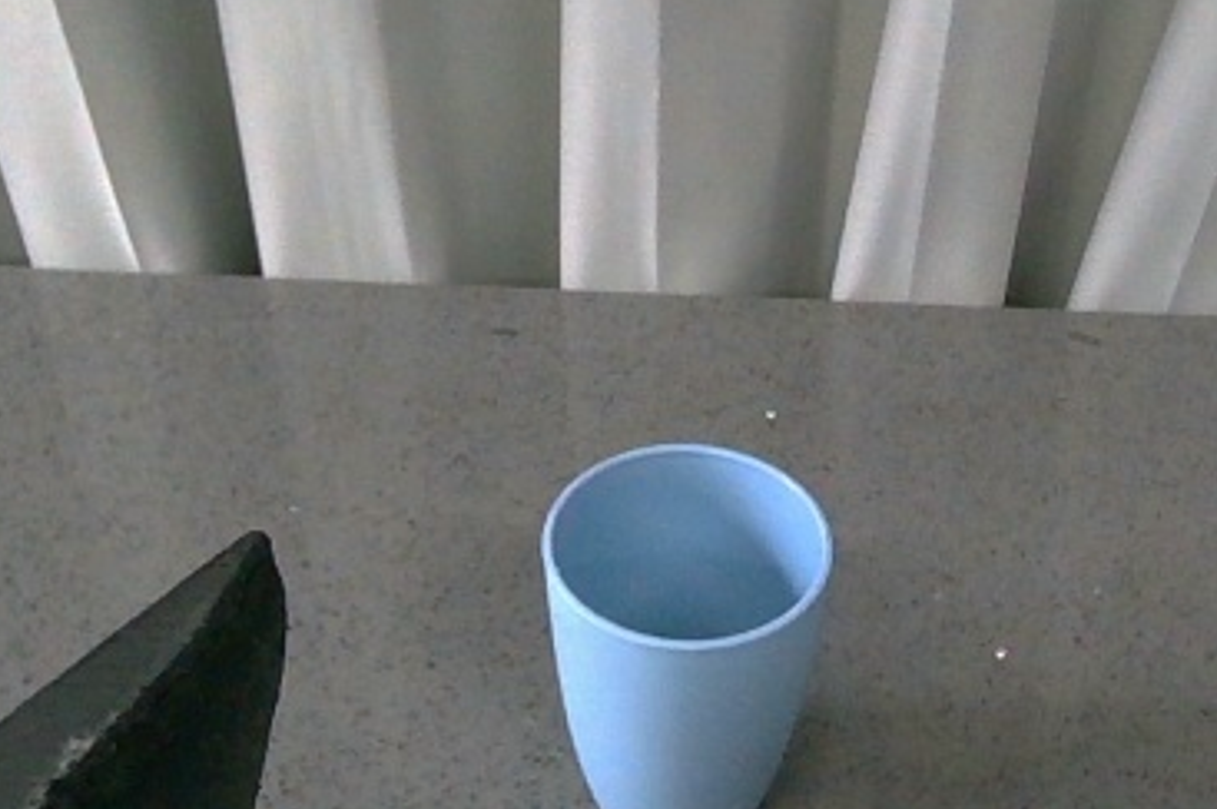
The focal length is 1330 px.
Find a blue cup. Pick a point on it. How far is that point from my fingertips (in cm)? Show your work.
Where the fingertips would meet: pixel (814, 583), depth ≈ 10.2 cm
Blue cup: pixel (688, 552), depth ≈ 40.1 cm
Forward = object depth − fingertip depth = 40.1 − 10.2 = 29.9 cm
Right of the fingertips ≈ -1.2 cm
Down from the fingertips ≈ 5.4 cm
Total distance = √(forward² + right² + down²) = √(29.9² + (-1.2)² + 5.4²) = 30.4 cm
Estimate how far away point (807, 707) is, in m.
0.441
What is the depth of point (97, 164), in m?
0.616
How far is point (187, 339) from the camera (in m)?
0.614
